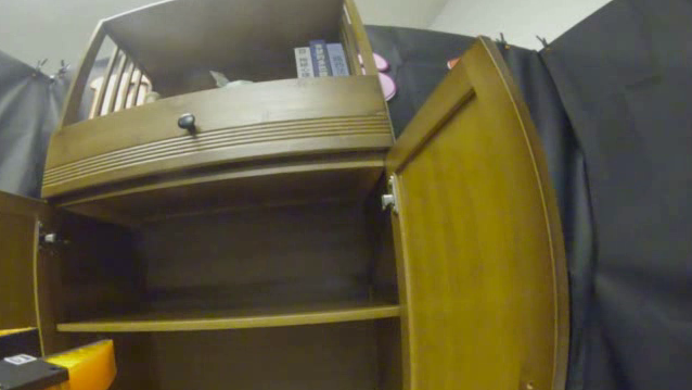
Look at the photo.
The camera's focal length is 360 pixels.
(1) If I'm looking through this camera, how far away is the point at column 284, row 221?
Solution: 81.0 cm
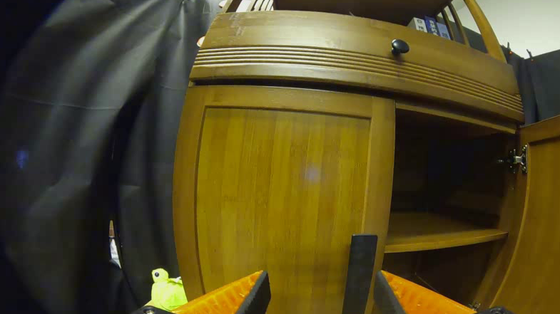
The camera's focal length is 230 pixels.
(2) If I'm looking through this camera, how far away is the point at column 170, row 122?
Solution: 69.0 cm
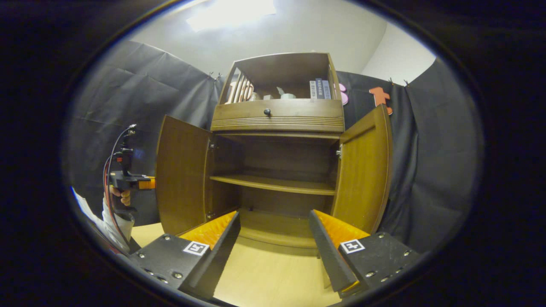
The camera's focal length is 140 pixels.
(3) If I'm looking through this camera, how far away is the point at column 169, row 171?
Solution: 39.1 cm
